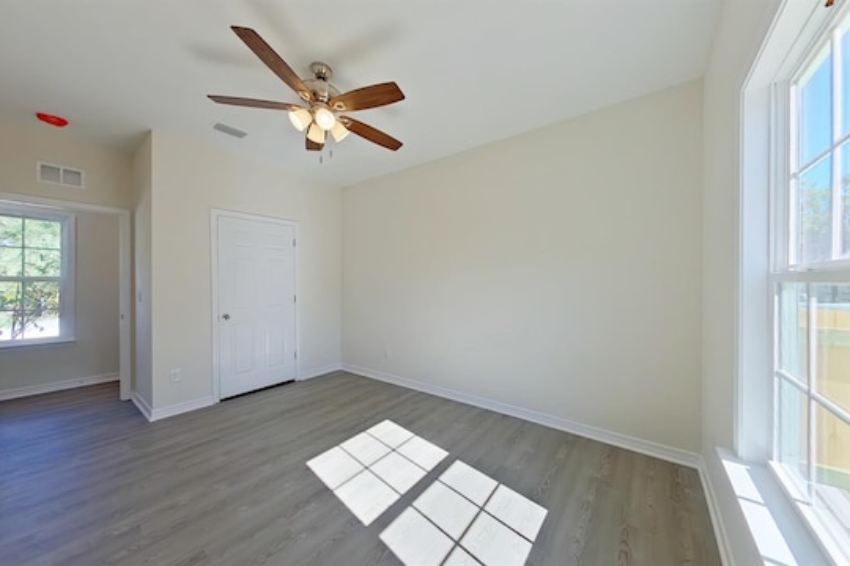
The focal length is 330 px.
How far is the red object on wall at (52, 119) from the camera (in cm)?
276.9
